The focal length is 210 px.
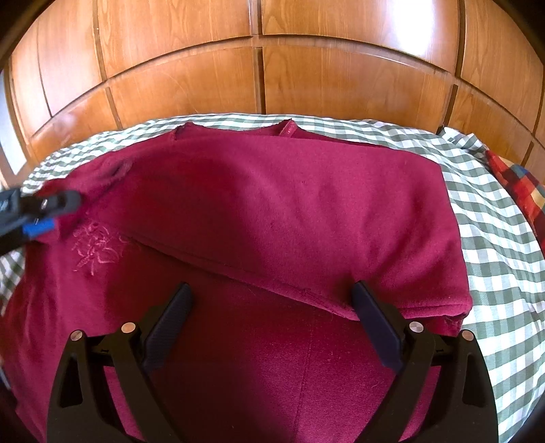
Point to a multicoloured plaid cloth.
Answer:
(521, 184)

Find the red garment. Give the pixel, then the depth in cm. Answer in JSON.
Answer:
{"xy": [273, 211], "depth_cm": 13.9}

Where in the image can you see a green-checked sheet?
[494, 239]

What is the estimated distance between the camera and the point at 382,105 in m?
0.318

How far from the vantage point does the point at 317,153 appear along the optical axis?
16.0 cm

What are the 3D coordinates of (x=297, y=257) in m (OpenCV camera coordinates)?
(0.015, 0.016, 0.123)

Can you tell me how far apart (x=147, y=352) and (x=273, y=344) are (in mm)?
61

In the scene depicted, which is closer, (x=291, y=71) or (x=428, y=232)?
(x=428, y=232)

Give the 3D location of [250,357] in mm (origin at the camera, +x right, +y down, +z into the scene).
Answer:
(-11, 64, 92)

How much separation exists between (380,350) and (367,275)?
2.00 inches

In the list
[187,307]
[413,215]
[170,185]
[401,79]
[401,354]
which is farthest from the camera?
[401,79]

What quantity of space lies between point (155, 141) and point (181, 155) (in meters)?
0.098

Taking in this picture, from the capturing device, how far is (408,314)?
0.317 ft

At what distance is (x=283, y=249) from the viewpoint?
126 millimetres

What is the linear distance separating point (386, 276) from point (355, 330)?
3.8 centimetres

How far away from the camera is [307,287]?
0.368 ft

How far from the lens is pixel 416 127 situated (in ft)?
1.087

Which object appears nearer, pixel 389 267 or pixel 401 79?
pixel 389 267

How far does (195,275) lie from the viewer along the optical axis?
4.73 inches

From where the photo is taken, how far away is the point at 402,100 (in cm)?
29.7
